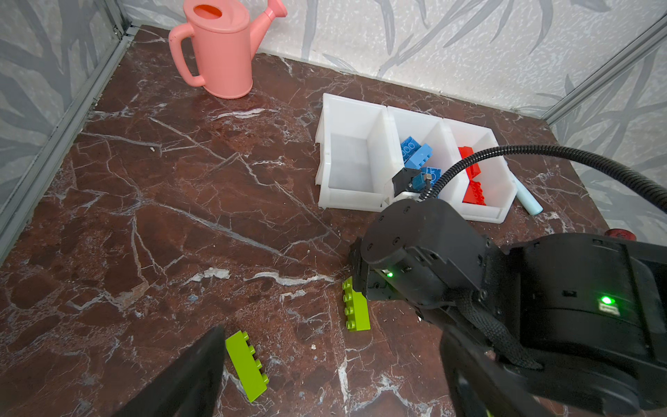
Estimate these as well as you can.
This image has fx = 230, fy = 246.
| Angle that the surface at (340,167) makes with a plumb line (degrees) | 90 |
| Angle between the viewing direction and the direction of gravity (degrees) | 32 |
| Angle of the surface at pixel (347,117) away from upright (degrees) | 1 |
